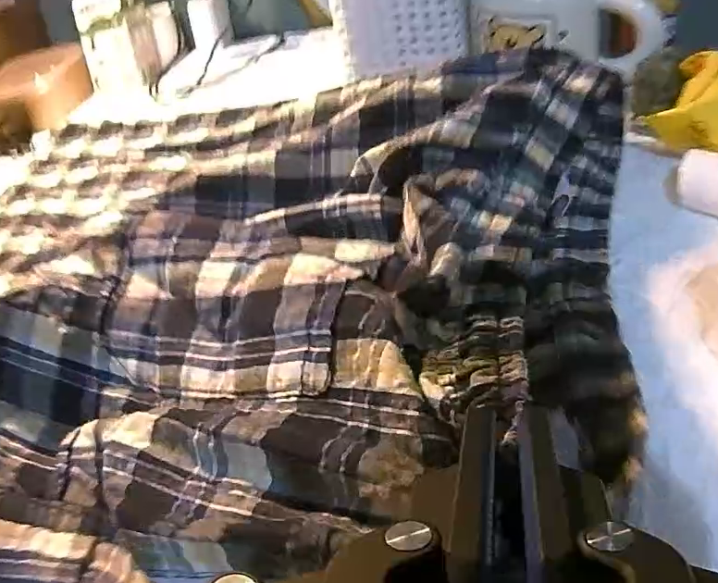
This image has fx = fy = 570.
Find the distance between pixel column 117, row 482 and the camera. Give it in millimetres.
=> 190
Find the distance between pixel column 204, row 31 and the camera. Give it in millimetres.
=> 507
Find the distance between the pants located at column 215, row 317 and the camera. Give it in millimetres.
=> 244
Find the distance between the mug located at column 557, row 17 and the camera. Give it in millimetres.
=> 336
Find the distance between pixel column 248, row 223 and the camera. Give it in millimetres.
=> 297
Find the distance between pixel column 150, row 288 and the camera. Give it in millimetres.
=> 269
